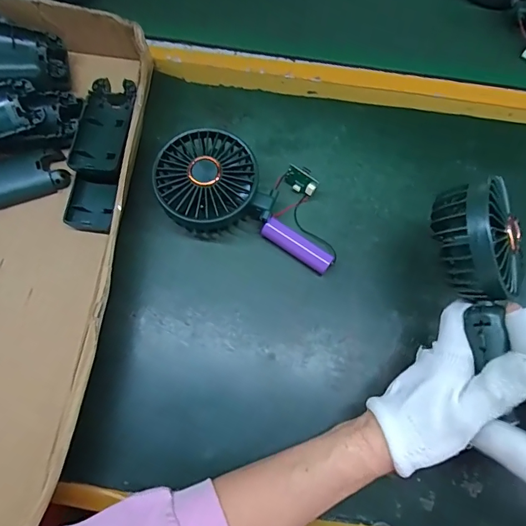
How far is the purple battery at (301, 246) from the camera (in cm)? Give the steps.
Opposite edges: (264, 224), (328, 267)
Real span: about 6.8 cm
Span in pixels = sqrt((328 - 264)^2 + (267 - 224)^2) = 77 px
Focal length: about 420 px
Distance = focal length * real span / span in pixels = 420 * 6.8 / 77 = 37.1 cm
